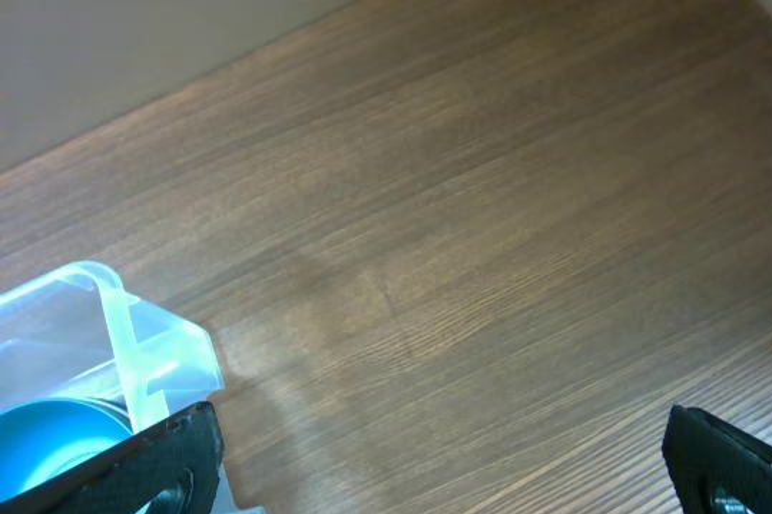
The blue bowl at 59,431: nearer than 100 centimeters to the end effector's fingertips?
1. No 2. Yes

2

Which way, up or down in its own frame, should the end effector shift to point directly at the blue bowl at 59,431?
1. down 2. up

1

